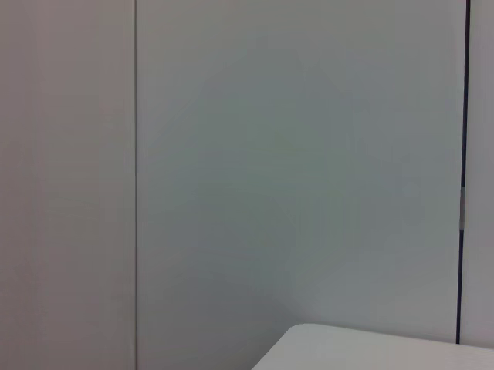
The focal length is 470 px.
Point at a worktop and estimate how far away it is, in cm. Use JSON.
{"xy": [370, 351], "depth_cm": 50.4}
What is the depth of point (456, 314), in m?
0.51
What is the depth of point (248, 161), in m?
0.58
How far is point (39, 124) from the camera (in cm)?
67.4
